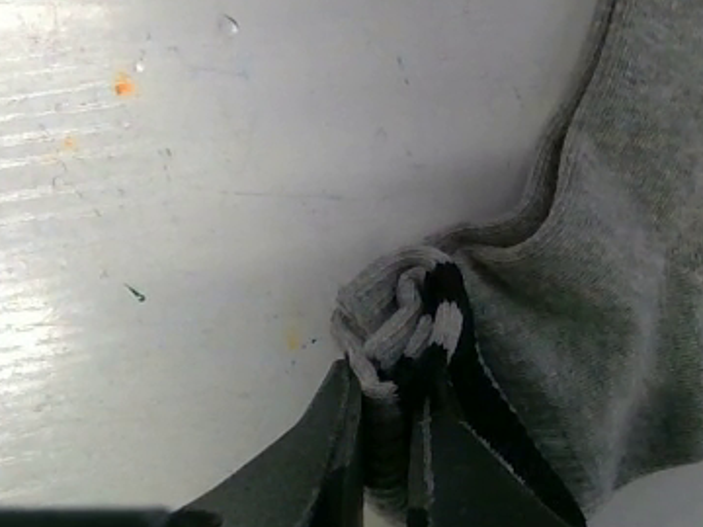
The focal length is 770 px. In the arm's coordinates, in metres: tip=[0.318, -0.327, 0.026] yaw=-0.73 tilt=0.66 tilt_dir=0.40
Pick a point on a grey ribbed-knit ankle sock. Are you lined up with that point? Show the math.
Grey ribbed-knit ankle sock: at (672, 291)
Spot straight below the gripper: (378, 353)
Offset right in the picture ~ 0.068 m
Offset up in the picture ~ 0.010 m
Picture right, in the arm's axes = (cos(yaw), sin(yaw)) = (cos(-0.73), sin(-0.73)) = (0.745, -0.667)
Picture up, in the arm's axes = (-sin(yaw), cos(yaw)) = (0.667, 0.745)
Move = offset right * picture right + offset up * picture up = 0.068 * (0.745, -0.667) + 0.010 * (0.667, 0.745) = (0.057, -0.038) m
Goal = tip + move = (0.318, -0.327) + (0.057, -0.038) = (0.375, -0.365) m
Distance to move = sqrt(0.057**2 + (-0.038)**2) = 0.069 m
Lined up (within 0.02 m)? 0.069 >= 0.02, so no
